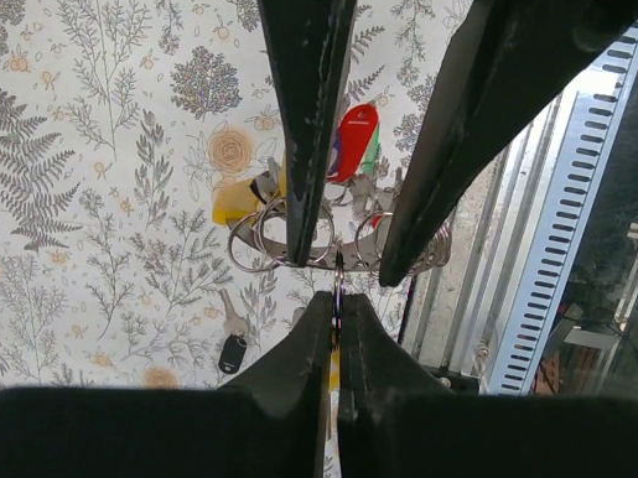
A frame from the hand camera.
the surface at (524, 245) depth estimate (m):
0.413
point-to-point distance the surface at (43, 51)–the surface at (524, 245) (m):
0.454
line length the surface at (533, 114) to the surface at (382, 263) (m):
0.055
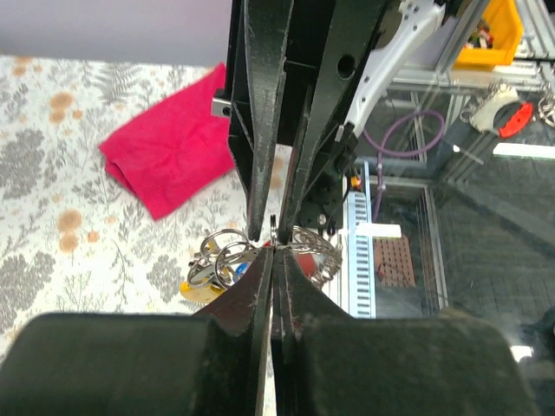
the surface at (499, 294) depth estimate (m):
0.512
point-to-point distance the surface at (339, 223)–the surface at (81, 112) (m):
0.543
line length the surface at (399, 32) to the surface at (262, 306) (m):
0.452
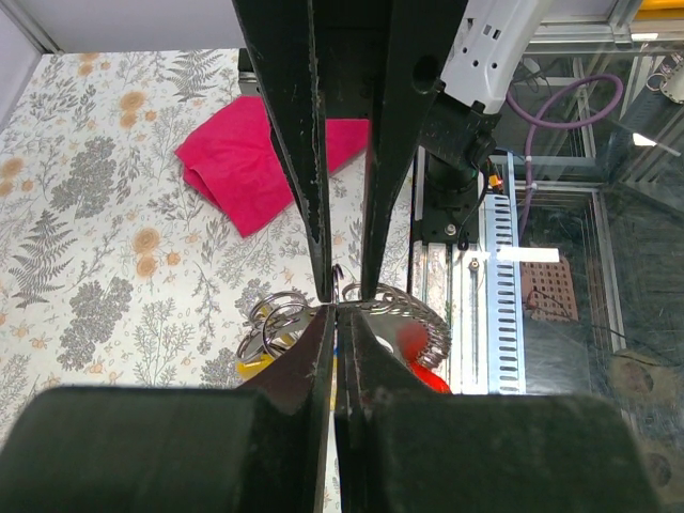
the surface at (451, 193) depth estimate (m):
0.542
point-to-point distance the surface at (413, 263)–the surface at (291, 369) (m):
0.450
line length the surface at (451, 193) to the surface at (333, 27) (m):
0.454
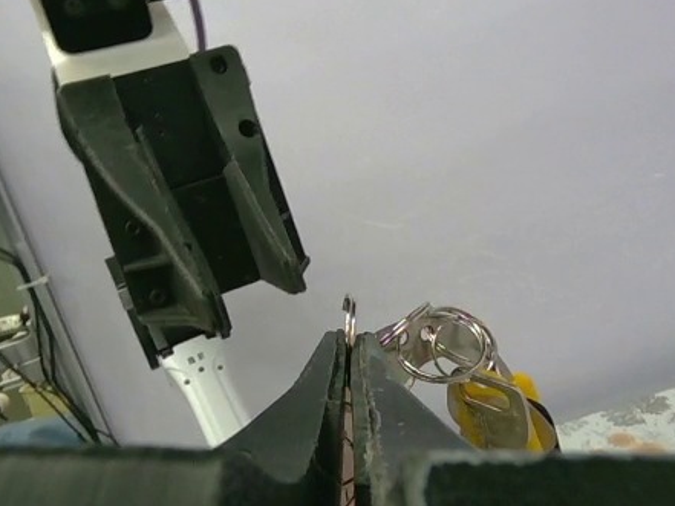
the surface at (381, 376) depth estimate (m):
0.111
point-to-point distance the surface at (516, 271)–the surface at (140, 259) (m):
0.651
line length the surface at (663, 396) to the surface at (490, 26) (m):
0.533
